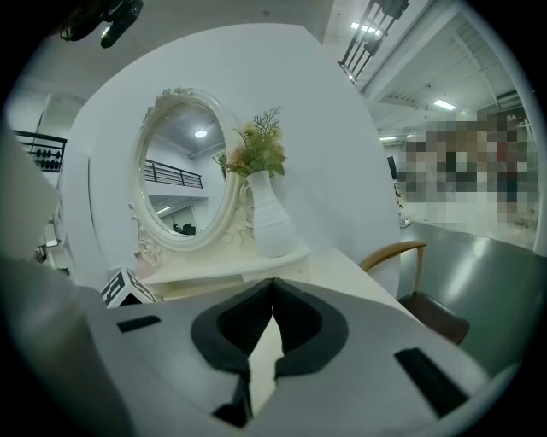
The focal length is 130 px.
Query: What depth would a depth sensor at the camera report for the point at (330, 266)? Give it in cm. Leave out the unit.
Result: 33.3
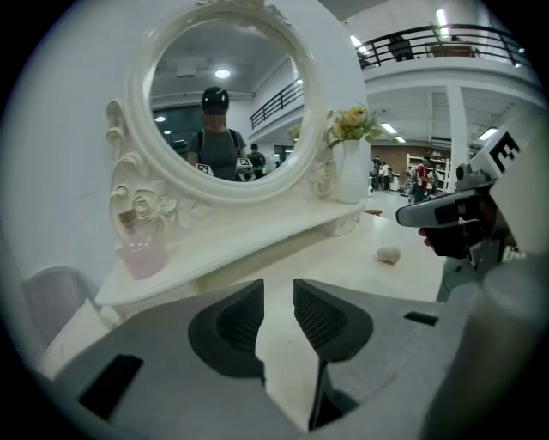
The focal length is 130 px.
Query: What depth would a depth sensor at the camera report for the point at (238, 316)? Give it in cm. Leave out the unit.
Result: 7.1
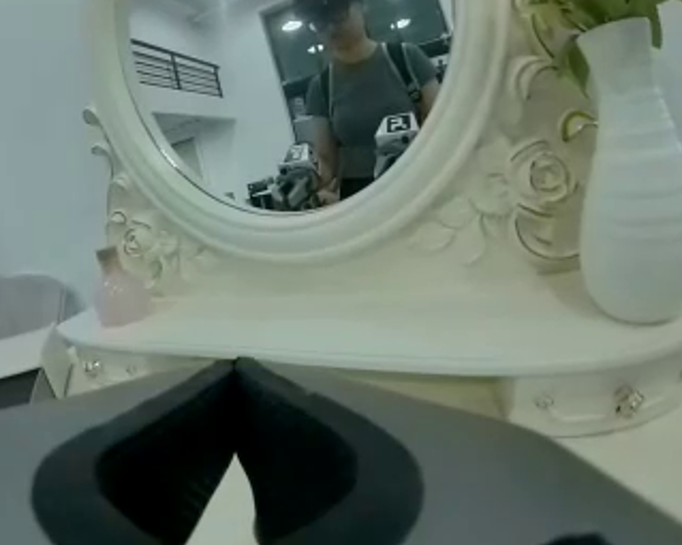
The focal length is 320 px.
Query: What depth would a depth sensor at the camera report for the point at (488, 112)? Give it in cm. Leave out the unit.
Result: 27.3
